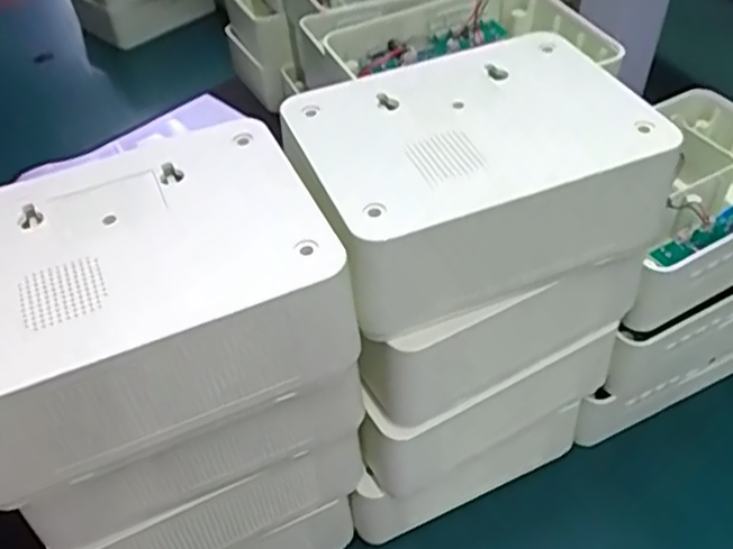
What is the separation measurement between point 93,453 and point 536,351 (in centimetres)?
19.6

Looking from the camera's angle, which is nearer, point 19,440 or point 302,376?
point 19,440

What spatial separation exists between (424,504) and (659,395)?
0.161 m

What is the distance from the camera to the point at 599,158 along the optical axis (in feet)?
0.917

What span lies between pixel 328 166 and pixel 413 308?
0.209 ft

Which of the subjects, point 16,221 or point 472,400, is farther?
point 472,400

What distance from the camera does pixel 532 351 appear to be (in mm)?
333

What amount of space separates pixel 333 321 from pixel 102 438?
0.085 meters

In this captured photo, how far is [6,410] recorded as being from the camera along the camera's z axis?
213mm

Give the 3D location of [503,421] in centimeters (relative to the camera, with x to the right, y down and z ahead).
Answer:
(6.9, 7.4, 36.7)

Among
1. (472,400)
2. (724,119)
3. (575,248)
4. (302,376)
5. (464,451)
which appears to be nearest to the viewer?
(302,376)

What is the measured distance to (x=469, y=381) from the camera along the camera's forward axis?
0.321 metres

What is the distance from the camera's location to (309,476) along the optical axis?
0.330m

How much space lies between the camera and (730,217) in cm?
39.8

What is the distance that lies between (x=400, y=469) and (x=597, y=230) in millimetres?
146

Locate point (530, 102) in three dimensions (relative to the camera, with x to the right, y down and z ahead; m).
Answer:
(0.070, -0.073, 0.310)

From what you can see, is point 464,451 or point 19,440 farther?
point 464,451

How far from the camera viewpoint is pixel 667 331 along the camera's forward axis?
1.267ft

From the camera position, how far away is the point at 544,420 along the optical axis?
15.43 inches

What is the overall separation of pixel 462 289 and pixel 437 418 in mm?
75

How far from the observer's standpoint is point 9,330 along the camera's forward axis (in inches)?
12.77

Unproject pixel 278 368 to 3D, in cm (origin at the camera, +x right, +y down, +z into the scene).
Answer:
(-3.0, 3.3, 25.1)

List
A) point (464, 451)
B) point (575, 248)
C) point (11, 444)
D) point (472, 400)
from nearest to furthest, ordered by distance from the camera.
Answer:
point (11, 444) → point (575, 248) → point (472, 400) → point (464, 451)
